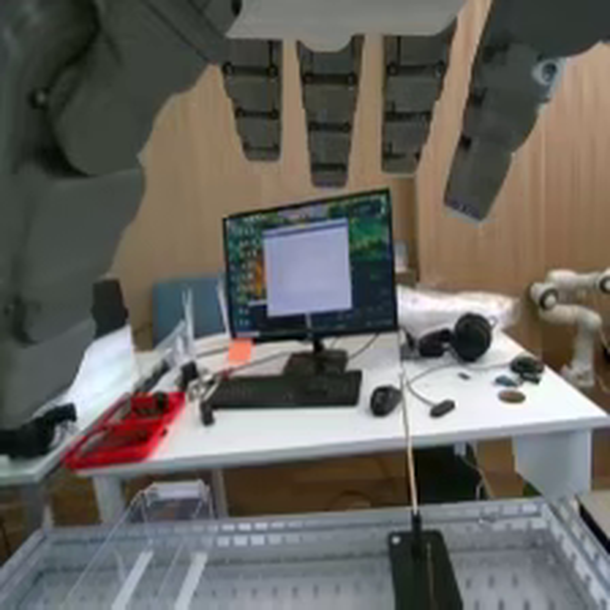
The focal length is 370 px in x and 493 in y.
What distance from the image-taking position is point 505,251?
2.588 metres

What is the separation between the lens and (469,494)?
102.3 centimetres

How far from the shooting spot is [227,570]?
0.478m

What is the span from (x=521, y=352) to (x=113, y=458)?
1.105 meters

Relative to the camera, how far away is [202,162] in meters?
2.798

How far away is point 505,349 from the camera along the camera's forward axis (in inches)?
44.22

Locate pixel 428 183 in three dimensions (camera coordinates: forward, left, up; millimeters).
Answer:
(2539, -818, 617)

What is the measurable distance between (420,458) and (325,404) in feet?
1.434

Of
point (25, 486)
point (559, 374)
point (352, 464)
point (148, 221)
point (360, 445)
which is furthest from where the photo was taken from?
point (148, 221)

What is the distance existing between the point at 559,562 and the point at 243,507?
1.784 metres

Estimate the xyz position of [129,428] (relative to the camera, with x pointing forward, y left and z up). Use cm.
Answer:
(97.8, 47.3, -24.9)

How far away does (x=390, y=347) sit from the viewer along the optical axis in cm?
127.5

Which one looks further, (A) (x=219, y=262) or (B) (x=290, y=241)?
(A) (x=219, y=262)

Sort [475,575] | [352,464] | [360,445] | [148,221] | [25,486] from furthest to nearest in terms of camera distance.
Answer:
[148,221] > [352,464] > [25,486] > [360,445] > [475,575]

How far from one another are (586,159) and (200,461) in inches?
115.74

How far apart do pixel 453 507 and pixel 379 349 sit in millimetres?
758

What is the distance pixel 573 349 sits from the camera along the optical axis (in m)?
2.676

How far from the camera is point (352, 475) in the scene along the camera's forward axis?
2097 millimetres

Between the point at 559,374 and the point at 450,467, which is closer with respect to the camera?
the point at 450,467

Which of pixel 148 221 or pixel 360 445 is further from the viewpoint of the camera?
pixel 148 221

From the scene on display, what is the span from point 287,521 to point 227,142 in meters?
2.574

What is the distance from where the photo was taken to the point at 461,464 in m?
1.117

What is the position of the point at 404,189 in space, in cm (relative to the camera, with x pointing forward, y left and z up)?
(271.4, -69.5, 62.8)
